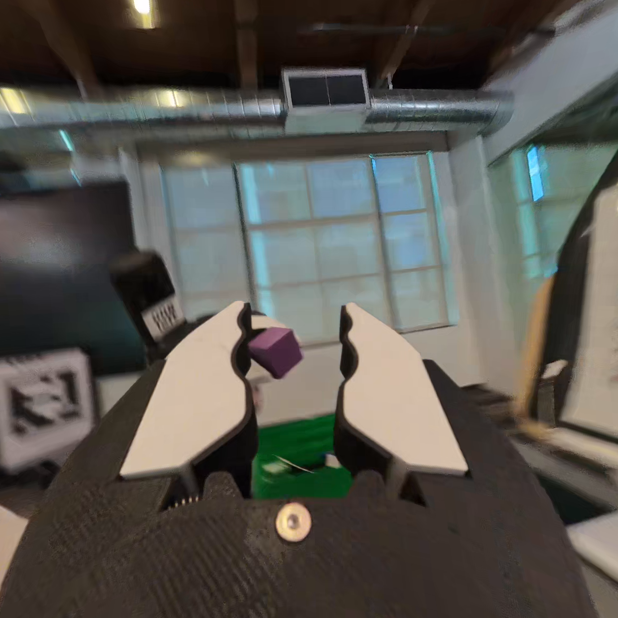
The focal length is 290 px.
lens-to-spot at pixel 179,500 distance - 6 centimetres
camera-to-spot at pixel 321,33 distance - 255 centimetres
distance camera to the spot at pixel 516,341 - 322 centimetres
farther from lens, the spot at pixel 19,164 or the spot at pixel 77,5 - The spot at pixel 19,164
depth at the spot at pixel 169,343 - 27 centimetres
